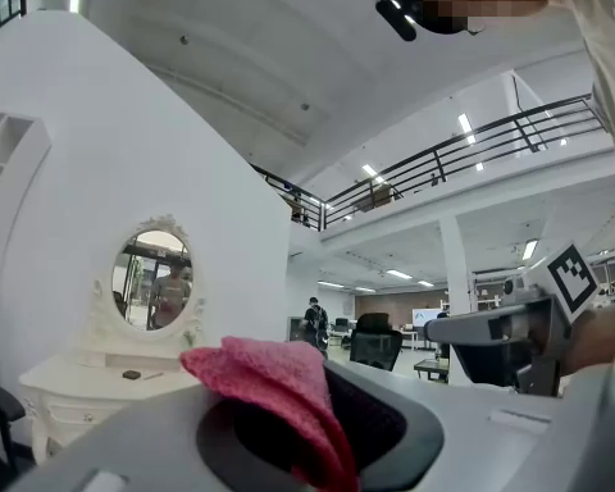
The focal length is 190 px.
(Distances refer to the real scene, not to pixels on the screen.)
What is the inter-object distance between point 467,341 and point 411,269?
621.8 cm

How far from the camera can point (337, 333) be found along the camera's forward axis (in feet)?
20.260

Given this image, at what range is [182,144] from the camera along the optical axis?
128.2 centimetres

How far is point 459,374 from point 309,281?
4.664m

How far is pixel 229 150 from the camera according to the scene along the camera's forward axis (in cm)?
155.9

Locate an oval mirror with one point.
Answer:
(154,279)

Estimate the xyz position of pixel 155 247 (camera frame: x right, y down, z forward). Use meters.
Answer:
(-0.959, -0.004, 1.046)

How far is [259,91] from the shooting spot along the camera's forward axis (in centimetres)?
433.6

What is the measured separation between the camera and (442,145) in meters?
2.760

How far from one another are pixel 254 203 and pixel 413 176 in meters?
3.185

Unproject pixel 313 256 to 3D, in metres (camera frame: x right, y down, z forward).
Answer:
(0.146, 0.276, 4.924)

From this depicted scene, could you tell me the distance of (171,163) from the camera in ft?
3.931

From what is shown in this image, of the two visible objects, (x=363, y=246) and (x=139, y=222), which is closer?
(x=139, y=222)

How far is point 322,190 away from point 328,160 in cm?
141.8

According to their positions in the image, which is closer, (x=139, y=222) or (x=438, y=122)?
(x=139, y=222)

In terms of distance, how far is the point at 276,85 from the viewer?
4148mm

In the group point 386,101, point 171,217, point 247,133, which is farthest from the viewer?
point 247,133

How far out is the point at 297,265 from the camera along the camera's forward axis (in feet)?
19.126
